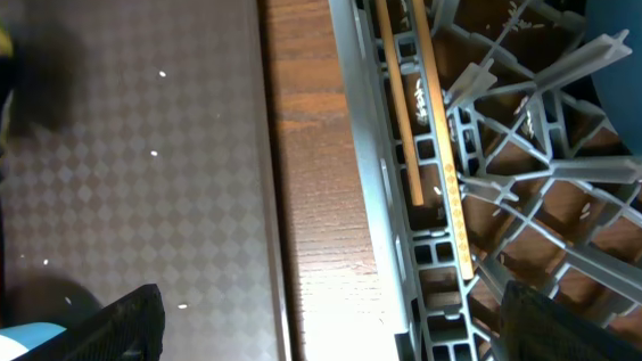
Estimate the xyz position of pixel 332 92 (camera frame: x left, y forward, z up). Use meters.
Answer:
(-0.009, 0.264, 0.063)

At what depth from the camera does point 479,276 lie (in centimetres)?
22.8

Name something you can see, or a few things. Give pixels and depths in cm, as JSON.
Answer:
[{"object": "chopsticks", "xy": [398, 101], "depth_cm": 23.0}]

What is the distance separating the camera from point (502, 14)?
0.762ft

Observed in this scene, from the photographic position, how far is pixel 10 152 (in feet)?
1.055

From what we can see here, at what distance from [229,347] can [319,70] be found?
0.220 m

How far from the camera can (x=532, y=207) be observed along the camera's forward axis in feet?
0.713

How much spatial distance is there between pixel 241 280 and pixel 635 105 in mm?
258

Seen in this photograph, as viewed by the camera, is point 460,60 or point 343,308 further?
point 343,308

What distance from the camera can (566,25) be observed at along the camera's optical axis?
21.7 centimetres

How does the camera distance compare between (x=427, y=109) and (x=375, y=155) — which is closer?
(x=375, y=155)

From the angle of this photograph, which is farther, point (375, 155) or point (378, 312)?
point (378, 312)

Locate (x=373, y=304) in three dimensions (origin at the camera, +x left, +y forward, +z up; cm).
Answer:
(-3.8, 26.3, -8.9)

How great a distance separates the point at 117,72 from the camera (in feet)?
0.972

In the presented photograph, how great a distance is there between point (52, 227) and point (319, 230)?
9.01 inches

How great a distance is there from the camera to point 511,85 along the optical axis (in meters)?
0.220

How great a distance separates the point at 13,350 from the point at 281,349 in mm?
190

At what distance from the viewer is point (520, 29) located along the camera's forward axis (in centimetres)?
23.0
